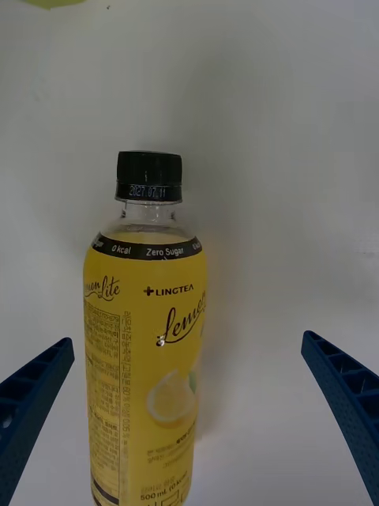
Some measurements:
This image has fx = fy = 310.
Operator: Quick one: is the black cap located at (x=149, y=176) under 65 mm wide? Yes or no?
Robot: Yes
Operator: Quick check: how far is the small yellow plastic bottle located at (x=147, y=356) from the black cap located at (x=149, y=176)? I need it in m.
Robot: 0.081 m or so.
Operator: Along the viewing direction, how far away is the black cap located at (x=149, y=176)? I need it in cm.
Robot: It's roughly 13.7 cm from the lens.
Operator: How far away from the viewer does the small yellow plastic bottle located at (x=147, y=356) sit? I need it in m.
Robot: About 0.140 m.
